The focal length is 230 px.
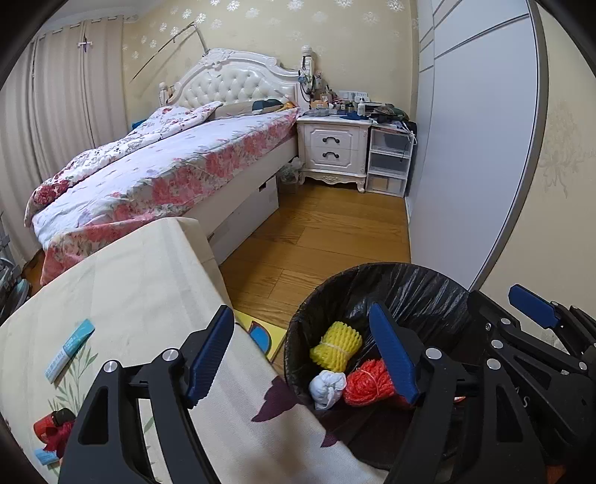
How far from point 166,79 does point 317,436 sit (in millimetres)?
3215

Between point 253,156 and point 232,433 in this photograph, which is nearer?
point 232,433

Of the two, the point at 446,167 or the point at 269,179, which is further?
the point at 269,179

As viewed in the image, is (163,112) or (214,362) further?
(163,112)

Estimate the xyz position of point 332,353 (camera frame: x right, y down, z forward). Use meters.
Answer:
(0.038, 0.126, 0.258)

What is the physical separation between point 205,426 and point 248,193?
1155mm

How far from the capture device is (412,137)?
1.315 metres

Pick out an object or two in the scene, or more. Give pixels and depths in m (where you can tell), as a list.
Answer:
- crumpled white tissue (328,385): 0.225 m
- grey wardrobe door (473,149): 0.432 m
- cream floral cloth (130,290): 0.194 m
- teal box (69,350)
- white nightstand (332,149): 1.544 m
- black liner (410,283): 0.297 m

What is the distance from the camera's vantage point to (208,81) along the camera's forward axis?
1702 mm

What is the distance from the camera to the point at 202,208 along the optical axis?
2.748 feet

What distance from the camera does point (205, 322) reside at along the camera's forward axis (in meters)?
0.170

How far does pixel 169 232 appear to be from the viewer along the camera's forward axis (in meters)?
0.273

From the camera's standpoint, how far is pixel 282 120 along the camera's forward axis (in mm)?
1313

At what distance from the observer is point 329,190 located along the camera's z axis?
1727 millimetres

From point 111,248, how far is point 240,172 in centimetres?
84.9

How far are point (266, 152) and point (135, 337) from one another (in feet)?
4.022

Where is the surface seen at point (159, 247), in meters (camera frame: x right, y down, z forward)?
(-0.179, -0.004, 0.249)

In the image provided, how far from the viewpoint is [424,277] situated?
29.3 centimetres
